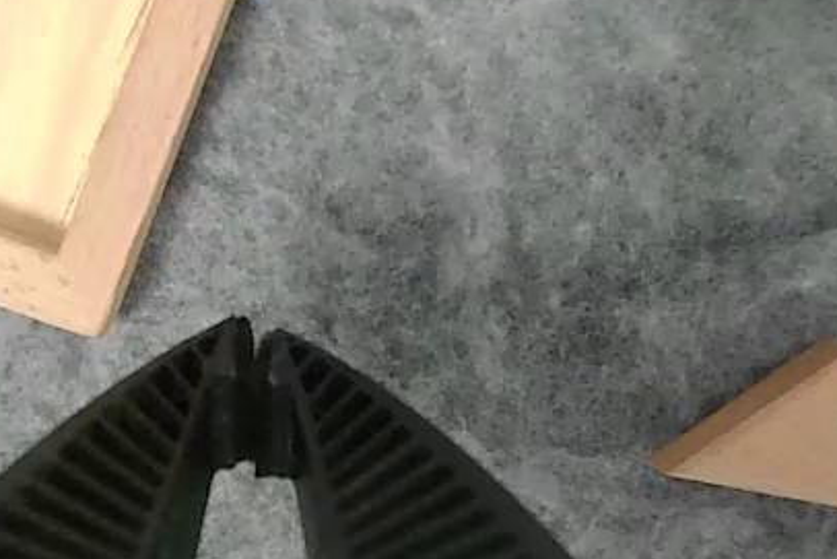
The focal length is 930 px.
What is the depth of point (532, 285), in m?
0.144
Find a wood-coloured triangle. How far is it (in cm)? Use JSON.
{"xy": [811, 440], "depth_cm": 13.9}
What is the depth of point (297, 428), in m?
0.109
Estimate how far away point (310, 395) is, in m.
0.112
